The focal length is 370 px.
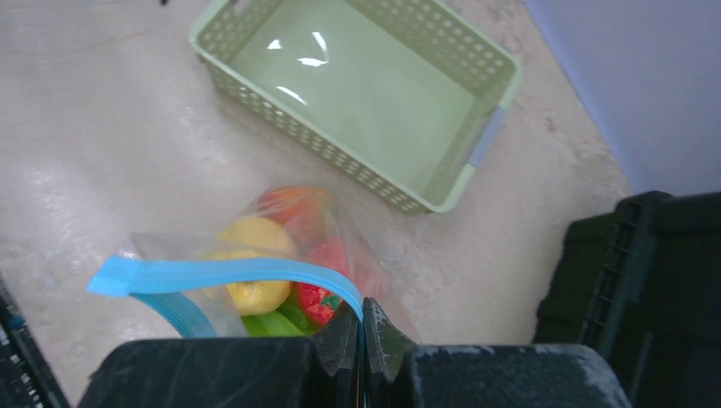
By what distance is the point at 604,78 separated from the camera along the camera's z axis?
51.4cm

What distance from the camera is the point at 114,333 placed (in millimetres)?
343

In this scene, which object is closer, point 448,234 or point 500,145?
point 448,234

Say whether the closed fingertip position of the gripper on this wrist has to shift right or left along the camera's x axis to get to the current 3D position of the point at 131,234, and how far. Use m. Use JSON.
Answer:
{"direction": "left", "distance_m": 0.229}

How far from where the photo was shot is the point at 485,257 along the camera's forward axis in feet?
1.499

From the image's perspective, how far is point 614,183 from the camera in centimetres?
53.2

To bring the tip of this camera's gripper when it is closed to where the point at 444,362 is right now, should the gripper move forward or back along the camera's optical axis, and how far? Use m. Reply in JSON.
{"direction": "back", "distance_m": 0.113}

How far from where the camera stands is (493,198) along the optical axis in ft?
1.555

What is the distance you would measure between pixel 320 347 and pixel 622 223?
1.341 feet

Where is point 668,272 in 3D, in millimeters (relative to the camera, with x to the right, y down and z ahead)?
(277, 59, 335)

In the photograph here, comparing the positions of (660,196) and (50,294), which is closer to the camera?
(50,294)

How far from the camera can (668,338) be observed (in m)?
0.303

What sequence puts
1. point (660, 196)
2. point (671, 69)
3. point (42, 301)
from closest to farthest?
point (42, 301) → point (660, 196) → point (671, 69)

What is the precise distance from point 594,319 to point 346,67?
38.3cm

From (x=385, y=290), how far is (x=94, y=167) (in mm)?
325

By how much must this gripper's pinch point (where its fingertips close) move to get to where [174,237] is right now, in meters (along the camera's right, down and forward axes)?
(-0.189, -0.007, 0.220)

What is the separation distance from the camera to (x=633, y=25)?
455 millimetres

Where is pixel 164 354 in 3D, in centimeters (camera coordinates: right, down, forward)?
(-1.8, 1.3, 3.3)

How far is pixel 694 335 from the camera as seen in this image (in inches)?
11.35

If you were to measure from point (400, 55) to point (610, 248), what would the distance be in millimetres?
328

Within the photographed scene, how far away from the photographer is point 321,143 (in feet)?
1.225

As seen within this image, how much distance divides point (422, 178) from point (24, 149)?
40.9 centimetres

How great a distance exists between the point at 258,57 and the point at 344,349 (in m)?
0.411

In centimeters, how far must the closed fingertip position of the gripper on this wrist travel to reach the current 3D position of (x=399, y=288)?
28.3

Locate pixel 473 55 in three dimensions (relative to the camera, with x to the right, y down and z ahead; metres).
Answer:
(0.126, -0.181, 0.435)

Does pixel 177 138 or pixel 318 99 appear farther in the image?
pixel 318 99

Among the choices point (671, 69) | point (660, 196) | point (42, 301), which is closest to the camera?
point (42, 301)
